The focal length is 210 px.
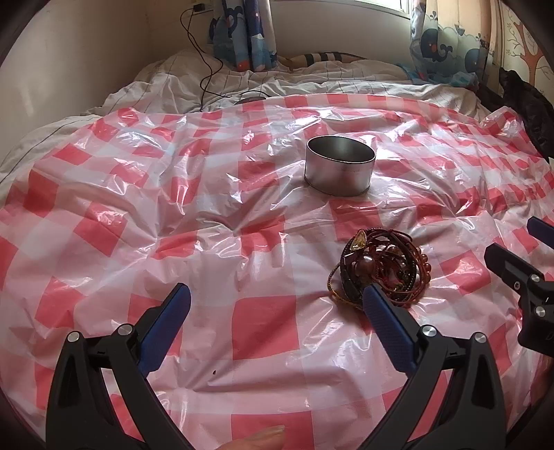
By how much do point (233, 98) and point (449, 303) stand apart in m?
0.709

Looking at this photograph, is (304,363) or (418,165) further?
(418,165)

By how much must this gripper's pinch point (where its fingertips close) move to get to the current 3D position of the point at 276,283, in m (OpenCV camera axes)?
(0.001, 0.017, 0.058)

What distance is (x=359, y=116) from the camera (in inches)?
16.25

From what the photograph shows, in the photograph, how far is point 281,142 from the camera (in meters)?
0.332

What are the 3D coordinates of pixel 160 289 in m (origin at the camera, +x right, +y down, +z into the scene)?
(-0.111, 0.061, 0.178)

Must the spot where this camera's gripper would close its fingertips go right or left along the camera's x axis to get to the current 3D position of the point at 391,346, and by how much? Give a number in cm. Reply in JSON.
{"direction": "right", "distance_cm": 5.0}

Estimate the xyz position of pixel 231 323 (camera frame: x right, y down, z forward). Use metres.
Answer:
(-0.037, 0.083, 0.167)

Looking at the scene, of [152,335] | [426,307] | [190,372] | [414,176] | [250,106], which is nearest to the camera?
[152,335]

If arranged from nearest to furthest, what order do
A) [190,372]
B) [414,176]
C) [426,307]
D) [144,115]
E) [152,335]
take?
[152,335], [190,372], [426,307], [414,176], [144,115]

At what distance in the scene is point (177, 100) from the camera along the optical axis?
551 mm

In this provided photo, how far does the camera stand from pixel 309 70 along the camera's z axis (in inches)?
27.94

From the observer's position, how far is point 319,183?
0.901ft

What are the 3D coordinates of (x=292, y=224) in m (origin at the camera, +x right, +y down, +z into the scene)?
(0.019, -0.002, 0.232)

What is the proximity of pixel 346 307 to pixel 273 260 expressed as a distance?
84mm

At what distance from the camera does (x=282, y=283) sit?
7.46 inches

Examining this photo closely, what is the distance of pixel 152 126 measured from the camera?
413mm

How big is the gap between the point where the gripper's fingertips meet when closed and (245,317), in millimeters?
64

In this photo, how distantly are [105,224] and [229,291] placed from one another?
0.166 metres

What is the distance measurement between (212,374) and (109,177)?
26.4 centimetres

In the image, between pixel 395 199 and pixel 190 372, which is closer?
pixel 190 372

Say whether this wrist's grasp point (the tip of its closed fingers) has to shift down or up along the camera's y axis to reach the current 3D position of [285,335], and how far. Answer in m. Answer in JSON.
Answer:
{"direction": "down", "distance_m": 0.057}

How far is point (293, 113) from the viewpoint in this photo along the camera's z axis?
17.43 inches

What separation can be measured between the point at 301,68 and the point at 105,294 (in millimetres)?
975

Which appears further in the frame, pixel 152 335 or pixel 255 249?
pixel 255 249

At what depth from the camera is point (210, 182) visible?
11.05 inches

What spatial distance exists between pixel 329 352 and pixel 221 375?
88 mm
